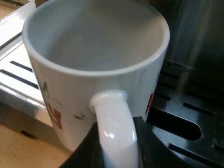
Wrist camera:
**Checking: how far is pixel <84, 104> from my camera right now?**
Depth: 11.7 centimeters.

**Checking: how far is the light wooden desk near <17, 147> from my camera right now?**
Depth: 23.8 centimeters.

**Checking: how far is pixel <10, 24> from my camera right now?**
Depth: 31.5 centimeters.

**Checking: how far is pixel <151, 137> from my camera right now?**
Depth: 8.7 centimeters.

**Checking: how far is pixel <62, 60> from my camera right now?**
Depth: 17.0 centimeters.

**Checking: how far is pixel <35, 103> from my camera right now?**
Depth: 21.5 centimeters.

